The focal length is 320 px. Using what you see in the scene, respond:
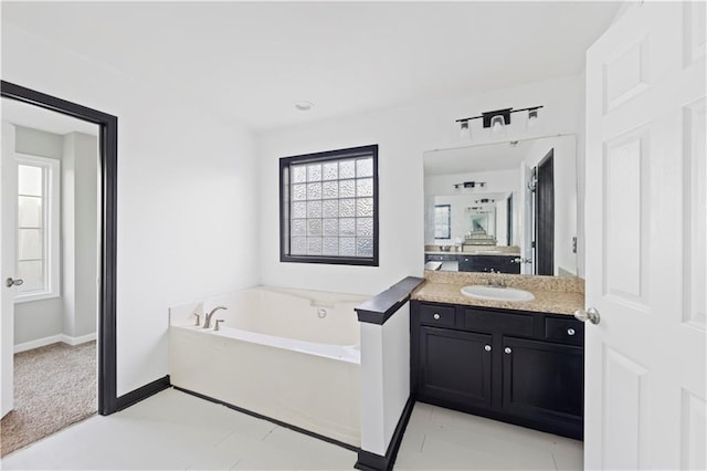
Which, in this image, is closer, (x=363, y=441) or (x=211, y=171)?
(x=363, y=441)

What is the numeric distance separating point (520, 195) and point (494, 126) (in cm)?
58

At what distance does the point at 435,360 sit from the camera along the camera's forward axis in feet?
7.34

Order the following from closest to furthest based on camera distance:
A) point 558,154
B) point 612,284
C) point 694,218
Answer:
point 694,218 < point 612,284 < point 558,154

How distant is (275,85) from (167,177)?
1.13 meters

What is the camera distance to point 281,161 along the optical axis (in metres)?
3.48

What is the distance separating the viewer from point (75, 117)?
81.6 inches

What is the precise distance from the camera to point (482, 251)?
2.67m

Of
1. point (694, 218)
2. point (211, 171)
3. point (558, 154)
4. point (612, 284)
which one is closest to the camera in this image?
point (694, 218)

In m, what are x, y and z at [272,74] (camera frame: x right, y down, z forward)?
(-0.57, -1.13, 2.27)

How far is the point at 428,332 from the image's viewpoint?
88.4 inches

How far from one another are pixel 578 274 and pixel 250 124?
3.17 m

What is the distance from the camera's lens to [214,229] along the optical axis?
302 cm

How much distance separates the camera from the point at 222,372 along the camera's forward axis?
2.32 meters

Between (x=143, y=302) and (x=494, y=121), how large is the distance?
118 inches

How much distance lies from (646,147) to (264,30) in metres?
1.82

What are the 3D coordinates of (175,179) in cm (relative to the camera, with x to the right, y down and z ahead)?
(-146, -46, 263)

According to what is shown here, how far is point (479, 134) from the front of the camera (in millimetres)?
2613

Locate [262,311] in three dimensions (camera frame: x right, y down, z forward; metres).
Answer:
(-0.96, 0.80, 3.40)

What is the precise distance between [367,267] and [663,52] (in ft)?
7.87

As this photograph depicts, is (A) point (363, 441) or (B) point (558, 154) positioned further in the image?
(B) point (558, 154)

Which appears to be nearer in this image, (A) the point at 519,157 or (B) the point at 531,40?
(B) the point at 531,40

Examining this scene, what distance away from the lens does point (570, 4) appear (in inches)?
62.9
